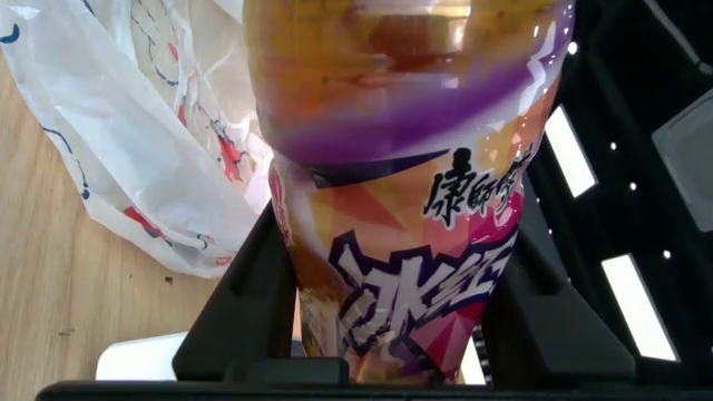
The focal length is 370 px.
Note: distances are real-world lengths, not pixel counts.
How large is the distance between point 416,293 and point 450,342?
0.071ft

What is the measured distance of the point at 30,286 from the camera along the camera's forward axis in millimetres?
126

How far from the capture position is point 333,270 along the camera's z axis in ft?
0.252

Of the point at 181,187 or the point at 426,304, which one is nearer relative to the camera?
the point at 426,304

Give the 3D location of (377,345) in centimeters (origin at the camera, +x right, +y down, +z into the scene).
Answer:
(0.5, 3.4, 8.5)

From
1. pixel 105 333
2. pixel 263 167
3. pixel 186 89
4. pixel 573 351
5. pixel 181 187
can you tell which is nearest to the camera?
pixel 573 351

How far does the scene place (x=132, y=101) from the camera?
15.0 cm

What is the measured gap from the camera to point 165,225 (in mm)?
175

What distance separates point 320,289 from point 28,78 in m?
0.126

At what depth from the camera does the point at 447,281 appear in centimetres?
7.6

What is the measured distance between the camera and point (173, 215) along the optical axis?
17.9 centimetres

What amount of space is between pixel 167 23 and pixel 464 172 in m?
0.299

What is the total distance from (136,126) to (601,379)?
0.175m

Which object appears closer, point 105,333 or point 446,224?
point 446,224

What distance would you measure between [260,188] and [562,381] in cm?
30.3

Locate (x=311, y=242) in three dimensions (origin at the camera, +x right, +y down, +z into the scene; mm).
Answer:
(-9, 9, 76)

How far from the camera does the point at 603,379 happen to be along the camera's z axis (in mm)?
63

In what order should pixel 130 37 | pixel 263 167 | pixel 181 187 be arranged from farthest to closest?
pixel 263 167 > pixel 130 37 > pixel 181 187

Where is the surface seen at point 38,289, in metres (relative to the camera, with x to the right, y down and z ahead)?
(-0.113, 0.031, 0.128)

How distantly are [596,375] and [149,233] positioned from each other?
0.176 m

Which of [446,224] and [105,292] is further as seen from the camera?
[105,292]

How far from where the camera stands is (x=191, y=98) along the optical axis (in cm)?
28.2

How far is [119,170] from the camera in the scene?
15.2cm
